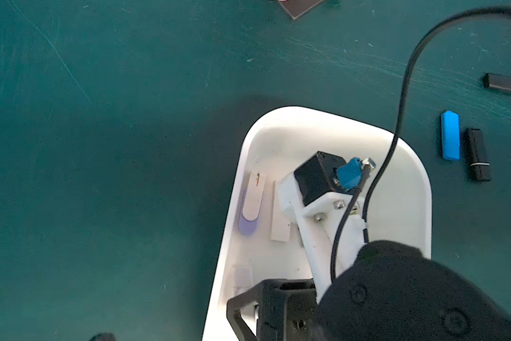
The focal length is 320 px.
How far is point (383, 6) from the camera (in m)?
0.39
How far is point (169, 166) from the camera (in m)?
0.31
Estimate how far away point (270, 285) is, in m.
0.21
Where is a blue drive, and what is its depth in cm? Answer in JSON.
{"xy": [449, 118], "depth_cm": 34.9}
